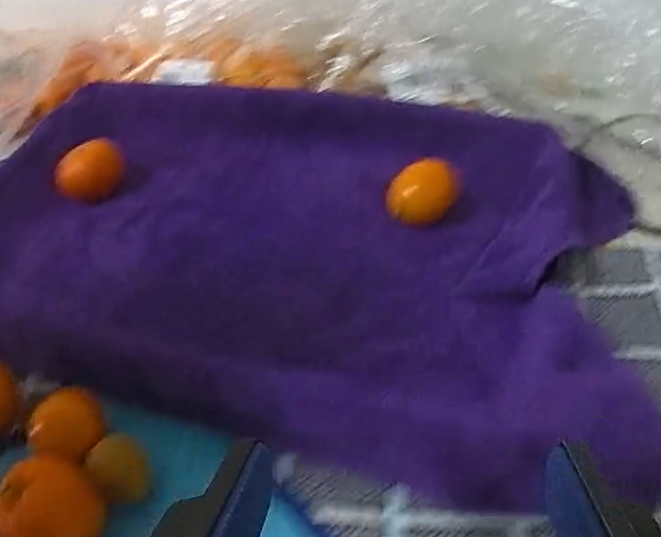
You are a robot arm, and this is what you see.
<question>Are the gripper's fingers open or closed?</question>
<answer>Open, spread apart</answer>
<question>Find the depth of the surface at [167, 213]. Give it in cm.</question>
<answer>Measured from the camera, the surface at [167, 213] is 31.3 centimetres away.</answer>
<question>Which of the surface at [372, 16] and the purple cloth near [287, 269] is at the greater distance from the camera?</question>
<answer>Of the surface at [372, 16] and the purple cloth near [287, 269], the more distant from the viewpoint is the surface at [372, 16].</answer>
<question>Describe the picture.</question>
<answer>Two orange fruits sit on a purple cloth, with more fruit at the lower left, clear plastic wrapping behind, and a gripper's two fingers at the bottom edge.</answer>
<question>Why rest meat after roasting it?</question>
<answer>Resting lets the juices settle, so less runs out when the meat is cut.</answer>
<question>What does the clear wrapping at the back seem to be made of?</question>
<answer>It seems to be made of thin, see-through plastic.</answer>
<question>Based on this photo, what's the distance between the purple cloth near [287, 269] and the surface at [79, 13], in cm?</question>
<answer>The estimated distance from the surface at [79, 13] to the purple cloth near [287, 269] is 40.6 centimetres.</answer>
